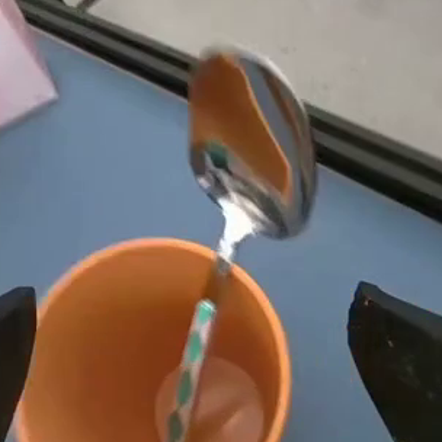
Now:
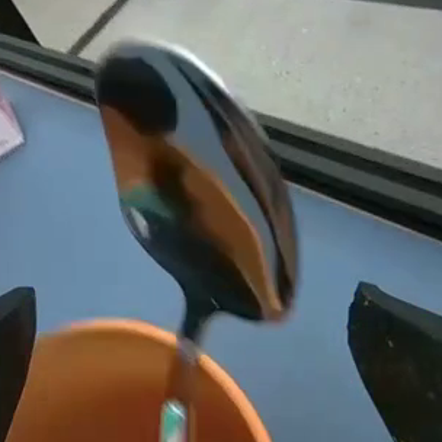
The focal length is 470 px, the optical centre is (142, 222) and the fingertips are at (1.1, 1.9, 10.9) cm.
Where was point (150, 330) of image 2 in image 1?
[189, 245]
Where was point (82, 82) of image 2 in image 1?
[108, 44]
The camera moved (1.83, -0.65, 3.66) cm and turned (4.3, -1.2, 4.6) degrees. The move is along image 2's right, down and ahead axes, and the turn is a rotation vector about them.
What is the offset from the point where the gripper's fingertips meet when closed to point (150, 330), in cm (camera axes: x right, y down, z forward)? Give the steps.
In image 1: (189, 245)
Lens distortion: small
With the camera's turn undone = (189, 245) rotated by (-4.3, 1.2, -4.6) degrees = (202, 276)
Parallax in y = 276 - 330 = -54 px
Pixels from centre = 276 - 222 = 54 px
Depth = (focal length * move down - pixels from centre * move ahead) / parallax = (470 * (-0.65) - 54 * 3.66) / (-54) = (-305.5 - 197.64) / (-54) = -503.14 / (-54) = 9.3 cm
Right of the camera = (x - centre x) * depth / focal length = (150 - 142) * 9.3 / 470 = 0.2 cm
Down from the camera = (y - centre y) * depth / focal length = (330 - 222) * 9.3 / 470 = 2.1 cm
From the fingertips = (right, down, depth) - fingertips = (0.2, 2.1, 9.3) - (1.1, 1.9, 10.9) = (-0.9, 0.2, -1.6) cm
Between the fingers? yes
